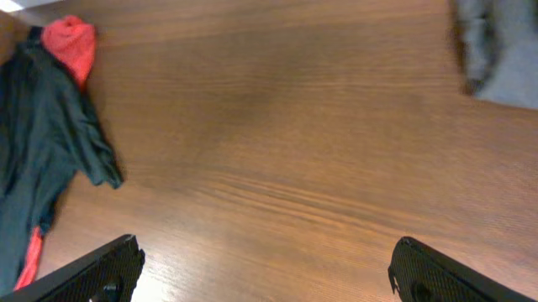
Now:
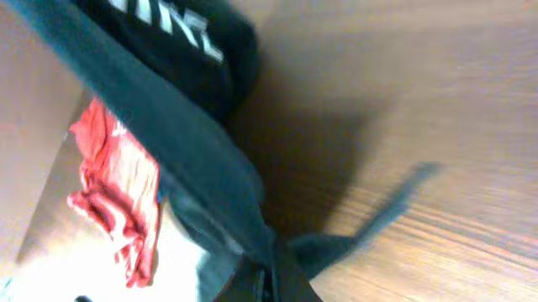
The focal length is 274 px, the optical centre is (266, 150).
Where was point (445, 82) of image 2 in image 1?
[336, 74]
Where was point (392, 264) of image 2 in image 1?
[296, 251]
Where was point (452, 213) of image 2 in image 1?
[344, 198]
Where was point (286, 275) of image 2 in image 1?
on the gripper
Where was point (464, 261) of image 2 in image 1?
[354, 240]
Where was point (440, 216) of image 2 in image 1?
[334, 202]
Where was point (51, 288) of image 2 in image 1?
out of view
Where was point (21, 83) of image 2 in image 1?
out of view
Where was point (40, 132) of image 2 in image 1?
out of view
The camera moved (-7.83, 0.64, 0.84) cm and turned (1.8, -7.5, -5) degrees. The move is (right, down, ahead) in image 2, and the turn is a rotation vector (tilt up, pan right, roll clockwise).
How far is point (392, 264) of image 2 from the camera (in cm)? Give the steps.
Match in image 1: (296, 251)
Lens distortion: small
Without the rotation = (296, 251) rotated by (-1.8, 7.5, 5) degrees = (324, 267)
Disparity in x = 324 - 392 = -68 px
Pixels from centre = 324 - 266 = 58 px
Depth = (focal length * move right - pixels from centre * move ahead) / disparity = (274 * (-7.83) - 58 * 0.84) / (-68) = (-2145.42 - 48.72) / (-68) = -2194.14 / (-68) = 32.3 cm
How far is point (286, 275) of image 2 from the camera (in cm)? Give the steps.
Match in image 1: it moves with the camera, so can't triangulate
Depth by eye ~ 6.4 cm
